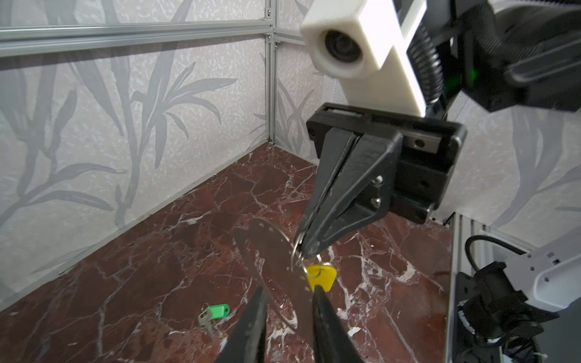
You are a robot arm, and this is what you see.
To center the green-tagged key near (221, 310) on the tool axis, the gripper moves 0.13 meters to the left and 0.31 meters down.
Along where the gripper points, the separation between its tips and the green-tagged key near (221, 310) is 0.19 meters.
